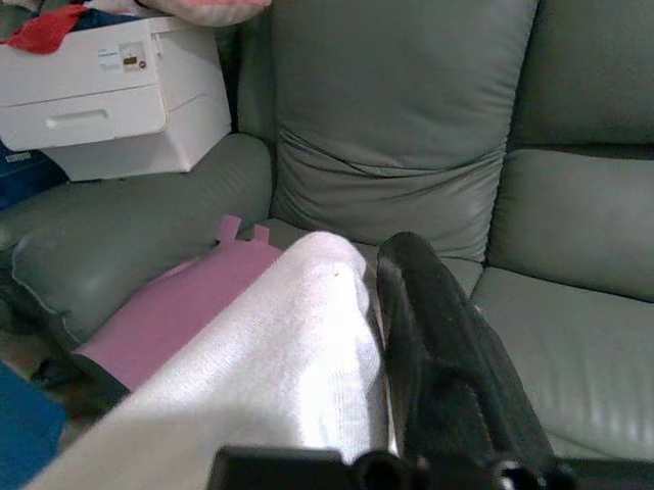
Say how much deeper the spot at pixel (29,167) sits than the spot at pixel (320,284).
(A) 82.6 cm
(B) 48.1 cm
Answer:
(A)
Depth estimate for the spot at pixel (221,88), please.
(A) 359.3 cm
(B) 680.5 cm
(C) 100.1 cm
(D) 189.6 cm
Answer:
(C)
Give me the depth of the spot at pixel (587,63).
(A) 62.3 cm
(B) 101.2 cm
(C) 267.3 cm
(D) 164.5 cm
Answer:
(A)
